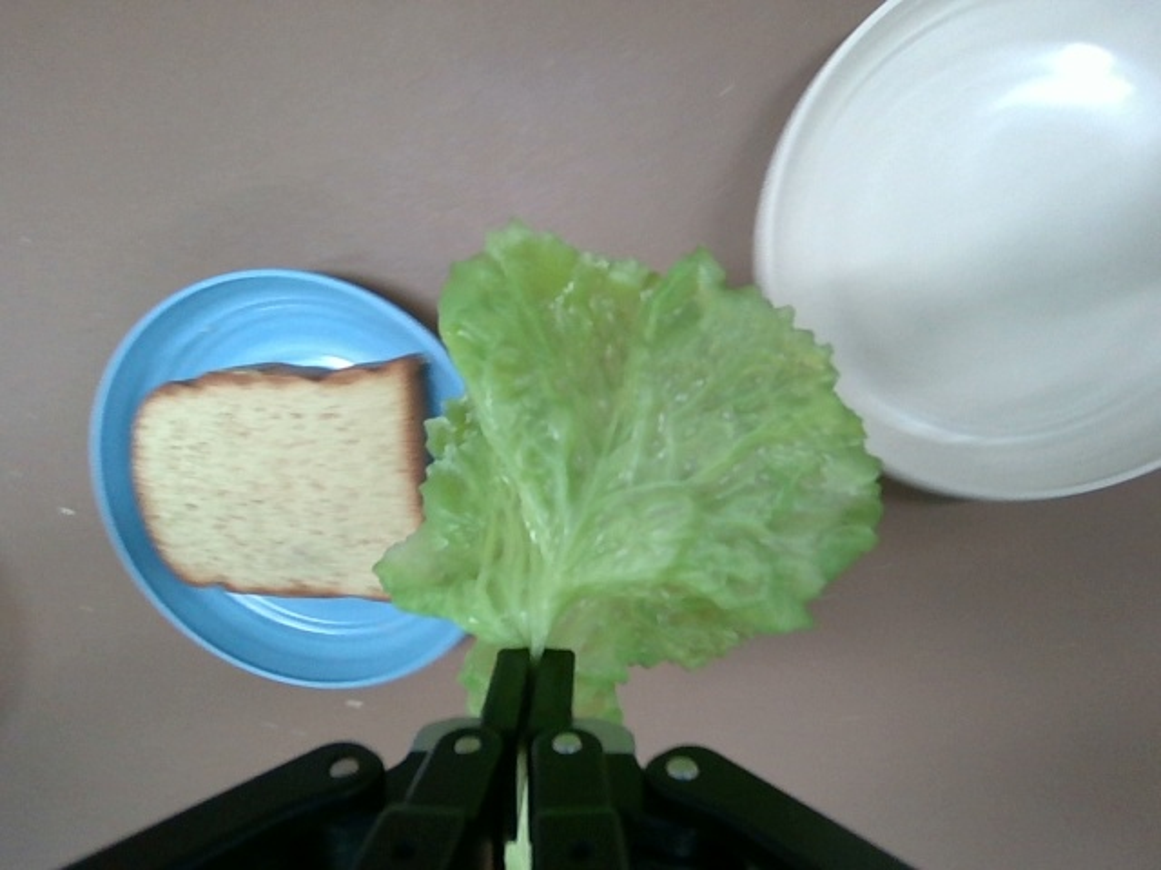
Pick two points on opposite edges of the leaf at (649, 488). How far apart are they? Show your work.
True size ≈ 11.8 cm
Endpoints: (434, 457), (876, 522)
Size in pixels = √((876 - 434)² + (522 - 457)²) = 447 px
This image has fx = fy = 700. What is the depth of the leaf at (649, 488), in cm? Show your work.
Distance = focal length · true size / size in pixels = 700 · 11.8 / 447 = 18.5 cm
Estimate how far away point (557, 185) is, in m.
0.29
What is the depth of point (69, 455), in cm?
35.5
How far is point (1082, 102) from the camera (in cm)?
25.4
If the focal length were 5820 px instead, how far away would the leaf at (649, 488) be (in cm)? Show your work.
Distance = focal length · true size / size in pixels = 5820 · 11.8 / 447 = 153.6 cm
